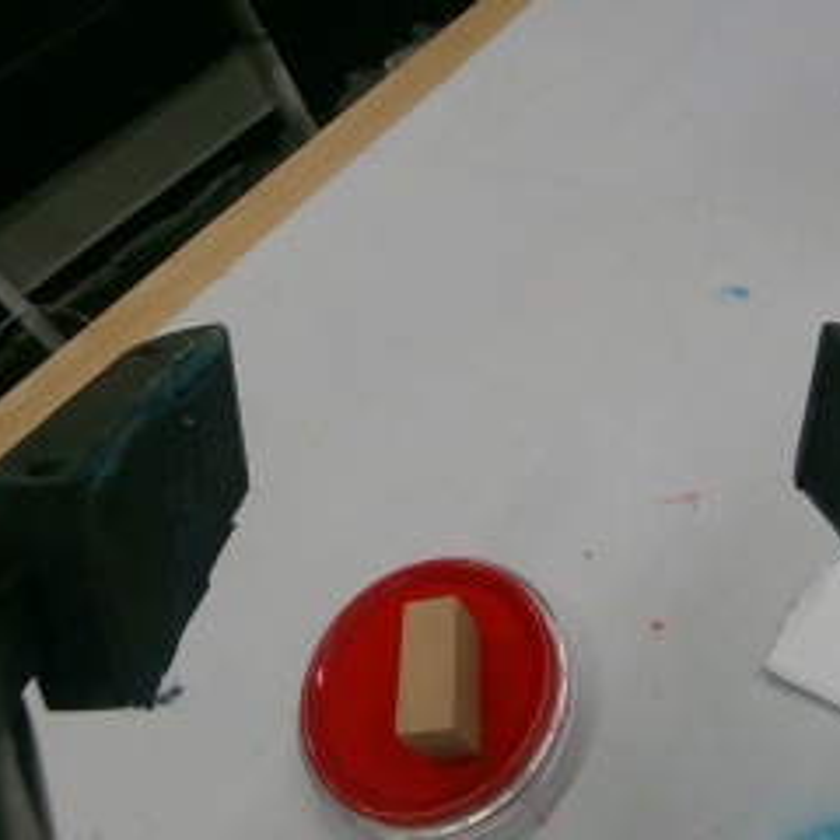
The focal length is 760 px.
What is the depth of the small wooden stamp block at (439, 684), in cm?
18.4
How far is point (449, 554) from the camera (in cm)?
25.5
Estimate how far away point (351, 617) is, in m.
0.23
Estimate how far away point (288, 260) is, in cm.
41.1
